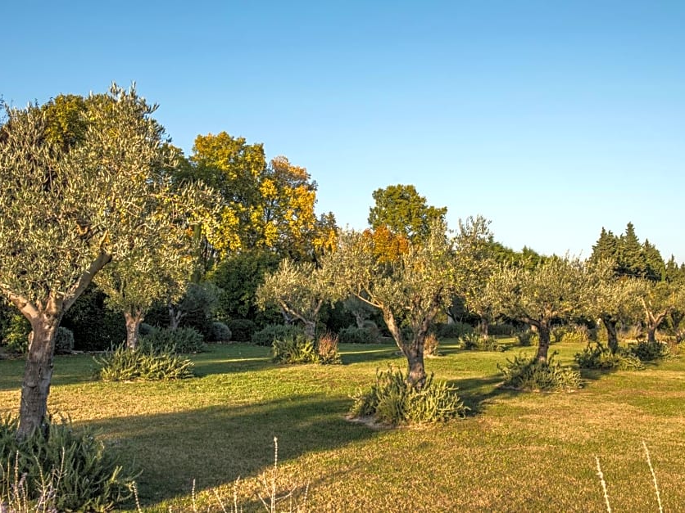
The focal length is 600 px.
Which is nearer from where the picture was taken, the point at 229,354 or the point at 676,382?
the point at 676,382

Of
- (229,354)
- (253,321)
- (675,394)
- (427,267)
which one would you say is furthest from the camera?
(253,321)

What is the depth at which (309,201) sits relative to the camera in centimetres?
6054

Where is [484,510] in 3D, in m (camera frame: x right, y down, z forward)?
(2.01, 3.60, 8.56)

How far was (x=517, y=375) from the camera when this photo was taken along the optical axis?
21310 mm

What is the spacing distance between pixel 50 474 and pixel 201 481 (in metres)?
2.37

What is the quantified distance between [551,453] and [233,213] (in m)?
46.5

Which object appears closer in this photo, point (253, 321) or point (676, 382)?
point (676, 382)

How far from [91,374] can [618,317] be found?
26.1 metres

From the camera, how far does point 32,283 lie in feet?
28.7

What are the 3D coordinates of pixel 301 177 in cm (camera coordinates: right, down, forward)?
(-428, -837, 6327)

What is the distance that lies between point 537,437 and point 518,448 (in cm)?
139

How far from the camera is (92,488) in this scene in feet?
26.6

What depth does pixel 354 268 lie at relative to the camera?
54.2 ft

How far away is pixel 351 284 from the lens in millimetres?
16742

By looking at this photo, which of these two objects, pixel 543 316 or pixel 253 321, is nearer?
pixel 543 316

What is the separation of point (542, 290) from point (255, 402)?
39.8 feet

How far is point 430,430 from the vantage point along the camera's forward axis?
13877mm

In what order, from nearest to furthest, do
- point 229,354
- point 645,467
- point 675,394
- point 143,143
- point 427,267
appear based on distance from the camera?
point 143,143
point 645,467
point 427,267
point 675,394
point 229,354

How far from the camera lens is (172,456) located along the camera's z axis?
10.9m

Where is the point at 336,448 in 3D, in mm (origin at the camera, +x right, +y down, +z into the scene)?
(-124, 3844, 12000)

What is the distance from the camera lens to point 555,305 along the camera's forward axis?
2354 cm

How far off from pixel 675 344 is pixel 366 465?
125 feet
